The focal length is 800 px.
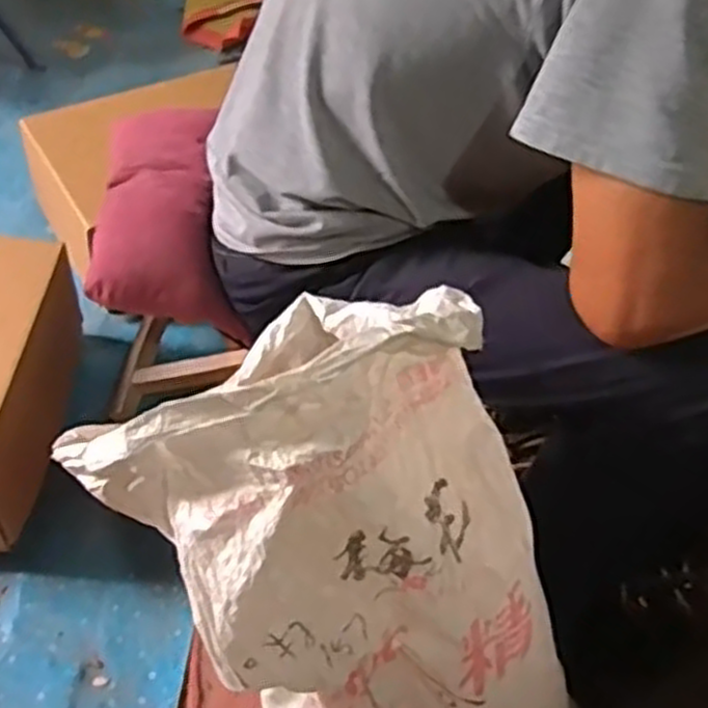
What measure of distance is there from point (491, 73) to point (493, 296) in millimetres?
175

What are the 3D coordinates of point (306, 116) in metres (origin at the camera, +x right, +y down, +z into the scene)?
(-0.042, -0.190, 0.659)

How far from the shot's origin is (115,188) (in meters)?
0.881

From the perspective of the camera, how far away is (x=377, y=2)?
0.591 metres

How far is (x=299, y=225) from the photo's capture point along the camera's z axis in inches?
28.46

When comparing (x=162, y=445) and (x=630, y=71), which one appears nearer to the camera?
(x=162, y=445)

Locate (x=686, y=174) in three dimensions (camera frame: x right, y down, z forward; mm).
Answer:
(212, -114, 553)

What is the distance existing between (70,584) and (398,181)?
25.88 inches

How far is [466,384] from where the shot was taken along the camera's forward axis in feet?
1.788

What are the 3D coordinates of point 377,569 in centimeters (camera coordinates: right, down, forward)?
(1.3, 13.8, 50.3)

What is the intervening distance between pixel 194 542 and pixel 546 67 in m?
0.387

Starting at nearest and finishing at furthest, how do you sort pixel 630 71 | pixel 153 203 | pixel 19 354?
pixel 630 71 → pixel 153 203 → pixel 19 354

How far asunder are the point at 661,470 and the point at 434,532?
0.264 m

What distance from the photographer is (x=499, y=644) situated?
57.1 centimetres

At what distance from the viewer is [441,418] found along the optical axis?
1.711 feet

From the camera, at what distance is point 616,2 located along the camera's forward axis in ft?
1.718

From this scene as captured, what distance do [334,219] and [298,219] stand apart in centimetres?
3.3

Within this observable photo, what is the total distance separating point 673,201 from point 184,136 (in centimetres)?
59.3

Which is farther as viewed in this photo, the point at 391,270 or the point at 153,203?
the point at 153,203

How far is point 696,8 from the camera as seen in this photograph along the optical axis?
513mm

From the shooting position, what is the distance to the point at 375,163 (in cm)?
67.3

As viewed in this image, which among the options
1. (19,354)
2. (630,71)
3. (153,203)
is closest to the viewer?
(630,71)

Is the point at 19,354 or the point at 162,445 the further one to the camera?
the point at 19,354
